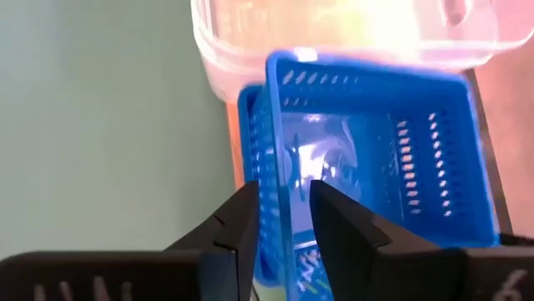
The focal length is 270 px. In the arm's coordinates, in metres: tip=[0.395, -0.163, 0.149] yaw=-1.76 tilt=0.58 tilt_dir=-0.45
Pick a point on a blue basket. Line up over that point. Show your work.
Blue basket: at (360, 124)
Going straight down, the gripper lands at: (285, 197)
Gap right in the image ≈ 0.084 m
Gap up in the image ≈ 0.062 m
Image right, in the arm's axes = (cos(yaw), sin(yaw)) = (cos(-1.76), sin(-1.76)) = (-0.188, -0.982)
Image up, in the arm's axes = (-sin(yaw), cos(yaw)) = (0.982, -0.188)
Move = gap right × image right + gap up × image up = 0.084 × (-0.188, -0.982) + 0.062 × (0.982, -0.188) = (0.045, -0.094) m
Goal = tip + move = (0.395, -0.163) + (0.045, -0.094) = (0.440, -0.257) m
Distance to move = √(0.045² + (-0.094)²) = 0.104 m
Lined up before the move (within 0.02 m)? 0.104 ≥ 0.02, so no
